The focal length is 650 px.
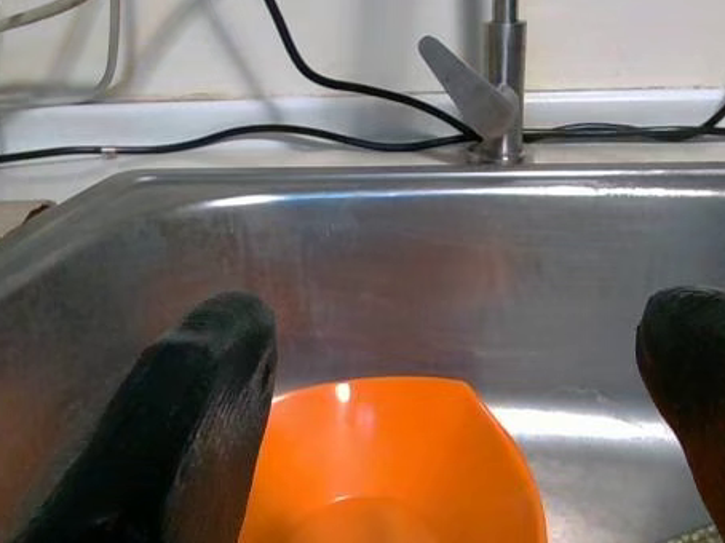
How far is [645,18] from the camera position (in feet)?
1.44

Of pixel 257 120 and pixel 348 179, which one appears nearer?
pixel 348 179

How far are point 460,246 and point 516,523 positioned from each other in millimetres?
172

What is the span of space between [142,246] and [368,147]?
7.10 inches

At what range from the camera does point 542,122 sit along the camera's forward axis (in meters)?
0.47

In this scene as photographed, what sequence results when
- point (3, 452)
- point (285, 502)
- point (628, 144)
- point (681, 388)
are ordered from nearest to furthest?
point (681, 388) → point (3, 452) → point (285, 502) → point (628, 144)

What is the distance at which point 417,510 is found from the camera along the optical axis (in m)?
0.37

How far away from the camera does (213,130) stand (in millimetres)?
512

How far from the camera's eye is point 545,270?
40.6cm

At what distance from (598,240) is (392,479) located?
0.20 m

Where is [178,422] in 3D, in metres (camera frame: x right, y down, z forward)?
(-0.019, 0.015, 0.067)

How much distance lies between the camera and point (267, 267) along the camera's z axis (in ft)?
1.38

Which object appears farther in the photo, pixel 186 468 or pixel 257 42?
pixel 257 42

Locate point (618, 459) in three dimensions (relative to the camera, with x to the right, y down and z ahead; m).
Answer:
(0.171, 0.126, 0.417)

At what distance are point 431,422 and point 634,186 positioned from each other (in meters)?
0.19

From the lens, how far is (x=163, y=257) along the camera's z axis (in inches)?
15.51

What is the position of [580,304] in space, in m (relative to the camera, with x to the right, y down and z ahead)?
(0.143, 0.021, 0.410)

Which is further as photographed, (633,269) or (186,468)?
(633,269)

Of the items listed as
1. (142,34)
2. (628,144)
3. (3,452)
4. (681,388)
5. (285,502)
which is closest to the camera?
(681,388)

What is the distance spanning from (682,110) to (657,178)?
10.1 cm

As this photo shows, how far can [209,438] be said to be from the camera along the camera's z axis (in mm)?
71

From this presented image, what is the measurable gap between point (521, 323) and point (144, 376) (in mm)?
372

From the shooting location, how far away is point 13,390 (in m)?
0.31
